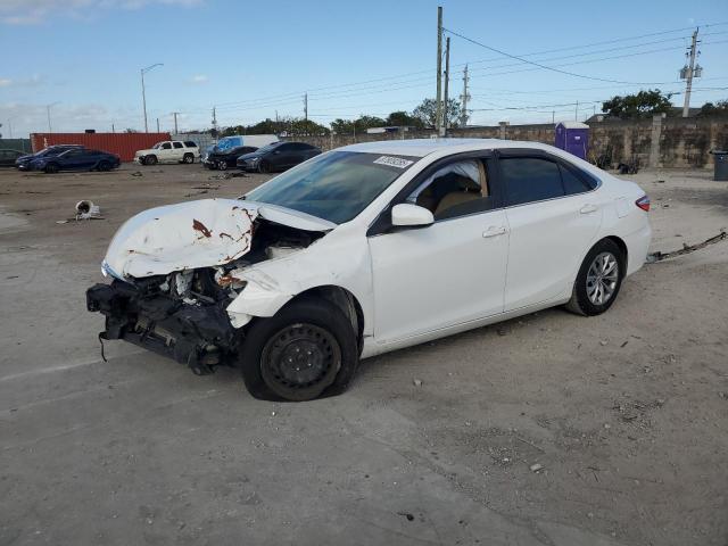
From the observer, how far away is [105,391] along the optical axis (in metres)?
4.06

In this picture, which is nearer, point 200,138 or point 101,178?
point 101,178

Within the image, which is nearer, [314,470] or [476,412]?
[314,470]

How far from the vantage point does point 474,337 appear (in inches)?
197

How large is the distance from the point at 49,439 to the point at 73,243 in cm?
706

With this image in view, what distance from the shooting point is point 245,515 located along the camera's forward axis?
110 inches

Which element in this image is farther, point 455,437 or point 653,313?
point 653,313

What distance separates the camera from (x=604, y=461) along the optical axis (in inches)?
127

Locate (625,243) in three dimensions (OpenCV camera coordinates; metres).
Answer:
(2.34, -0.26, 5.43)

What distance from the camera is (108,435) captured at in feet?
11.5

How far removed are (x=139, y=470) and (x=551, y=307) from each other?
3843 millimetres

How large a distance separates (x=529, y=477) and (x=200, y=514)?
5.32ft

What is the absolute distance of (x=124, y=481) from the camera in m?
3.04

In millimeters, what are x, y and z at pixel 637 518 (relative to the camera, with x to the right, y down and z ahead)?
(1245, 1115, 2756)

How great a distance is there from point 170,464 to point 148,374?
1256 millimetres

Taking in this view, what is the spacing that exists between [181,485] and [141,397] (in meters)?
1.12

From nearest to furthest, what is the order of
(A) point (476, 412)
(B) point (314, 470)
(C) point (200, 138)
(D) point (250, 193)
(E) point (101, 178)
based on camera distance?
(B) point (314, 470) < (A) point (476, 412) < (D) point (250, 193) < (E) point (101, 178) < (C) point (200, 138)

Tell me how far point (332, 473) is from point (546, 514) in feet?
3.46

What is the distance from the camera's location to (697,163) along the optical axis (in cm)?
2622

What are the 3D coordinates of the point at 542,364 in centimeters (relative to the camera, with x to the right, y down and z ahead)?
(132, 68, 448)

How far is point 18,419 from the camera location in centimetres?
371

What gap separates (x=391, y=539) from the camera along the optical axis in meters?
2.62

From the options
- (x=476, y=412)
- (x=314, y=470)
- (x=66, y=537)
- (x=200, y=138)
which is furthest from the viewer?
(x=200, y=138)
